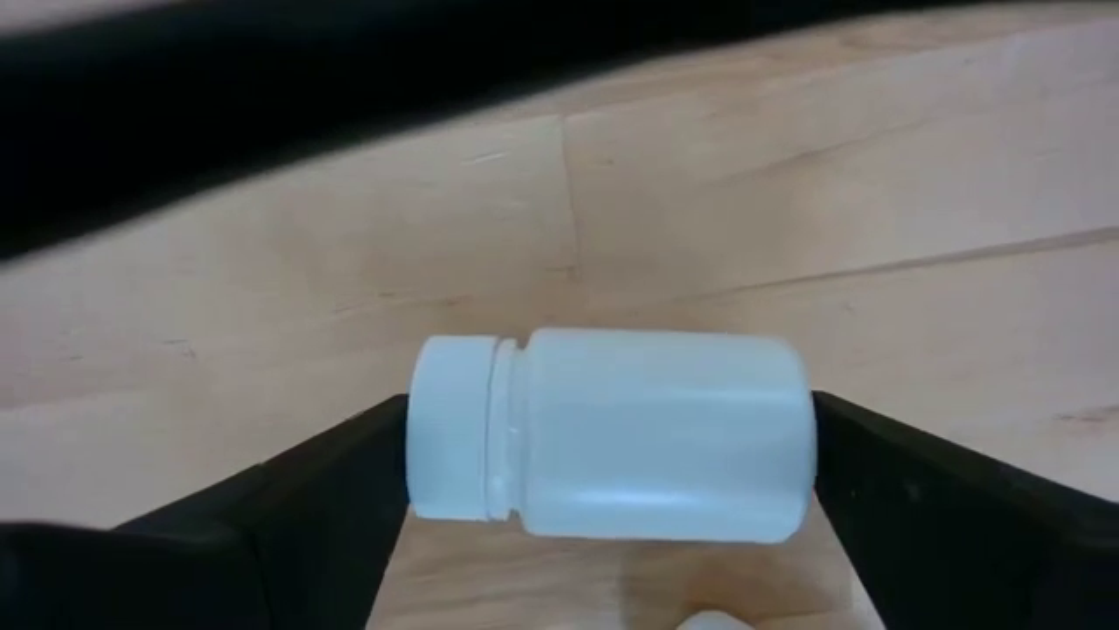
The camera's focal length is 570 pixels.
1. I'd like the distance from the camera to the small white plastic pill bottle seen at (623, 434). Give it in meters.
Roughly 0.095 m.
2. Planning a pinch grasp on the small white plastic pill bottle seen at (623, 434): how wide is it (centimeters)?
Roughly 3.7 cm.
